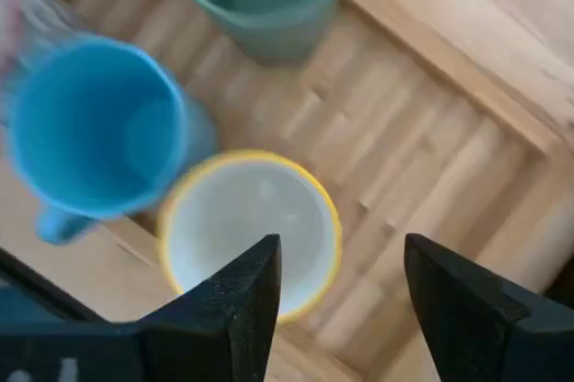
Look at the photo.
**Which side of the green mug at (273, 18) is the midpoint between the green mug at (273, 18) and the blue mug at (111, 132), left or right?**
left

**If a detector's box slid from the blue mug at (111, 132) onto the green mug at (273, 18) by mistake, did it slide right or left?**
right

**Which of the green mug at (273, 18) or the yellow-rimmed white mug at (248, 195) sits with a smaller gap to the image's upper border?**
the green mug

